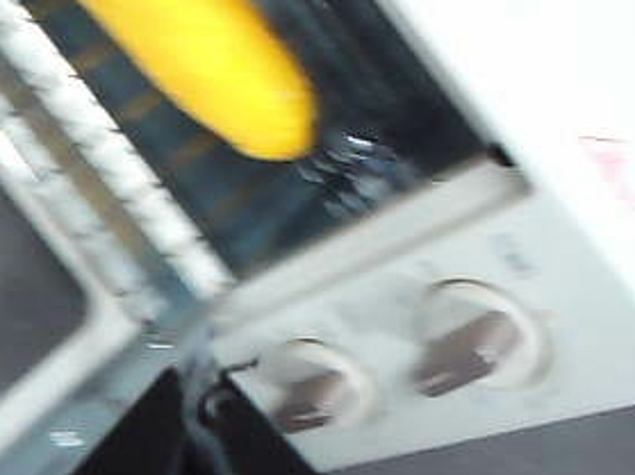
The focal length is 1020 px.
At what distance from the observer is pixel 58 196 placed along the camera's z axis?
40.6cm

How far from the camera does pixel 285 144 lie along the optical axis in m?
0.344

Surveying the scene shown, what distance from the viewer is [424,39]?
0.264 meters

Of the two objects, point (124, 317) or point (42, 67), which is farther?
point (124, 317)

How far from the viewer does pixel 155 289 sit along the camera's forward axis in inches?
15.72

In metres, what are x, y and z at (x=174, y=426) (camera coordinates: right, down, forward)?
(-0.015, 0.020, 0.110)

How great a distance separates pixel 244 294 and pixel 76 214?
0.085m

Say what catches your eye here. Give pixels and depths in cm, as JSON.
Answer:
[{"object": "knobs", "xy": [472, 346], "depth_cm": 29.0}]

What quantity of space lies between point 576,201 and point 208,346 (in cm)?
17.4

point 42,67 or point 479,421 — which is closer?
point 479,421

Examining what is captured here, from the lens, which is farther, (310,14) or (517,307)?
(310,14)

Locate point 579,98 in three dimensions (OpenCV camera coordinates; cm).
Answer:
(6.9, -3.7, 28.2)

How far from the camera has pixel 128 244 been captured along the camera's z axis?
39.2 centimetres

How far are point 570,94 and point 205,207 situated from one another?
144mm

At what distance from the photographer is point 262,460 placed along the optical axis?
10.3 centimetres

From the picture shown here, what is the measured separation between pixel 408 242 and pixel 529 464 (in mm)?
260

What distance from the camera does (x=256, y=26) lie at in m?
0.339

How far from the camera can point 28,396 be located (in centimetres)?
37.6
